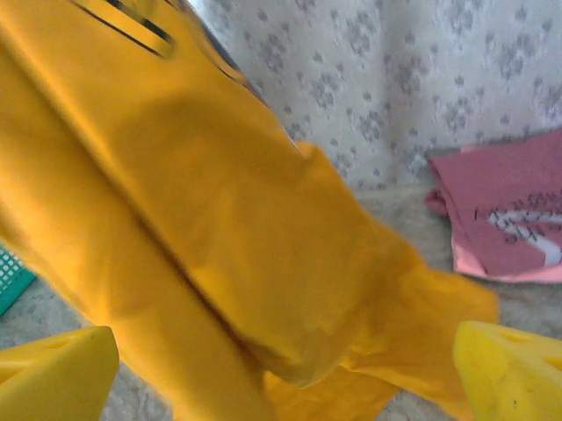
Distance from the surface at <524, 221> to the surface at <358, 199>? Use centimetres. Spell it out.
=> Twenty-two centimetres.
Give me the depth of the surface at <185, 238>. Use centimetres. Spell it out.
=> Sixteen centimetres.
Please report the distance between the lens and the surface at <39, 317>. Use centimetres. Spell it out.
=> Fifty-three centimetres.
